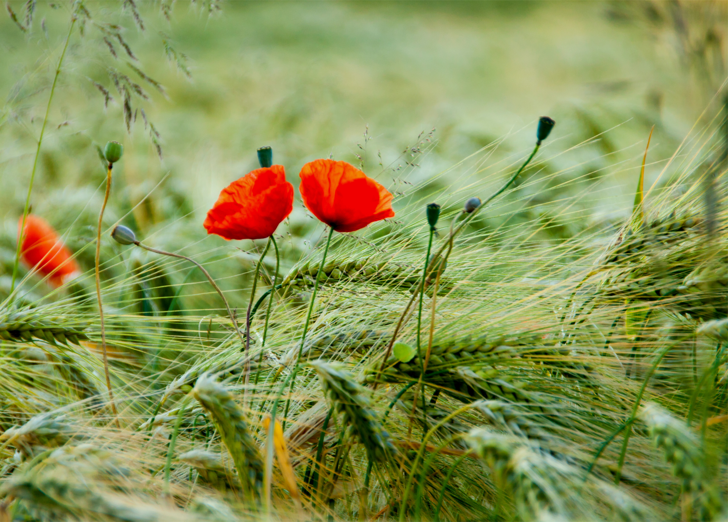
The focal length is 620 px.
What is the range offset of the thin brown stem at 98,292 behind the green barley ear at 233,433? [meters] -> 0.082 m.
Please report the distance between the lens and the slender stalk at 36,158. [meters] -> 0.447 m.
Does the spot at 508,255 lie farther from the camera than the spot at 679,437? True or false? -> True.
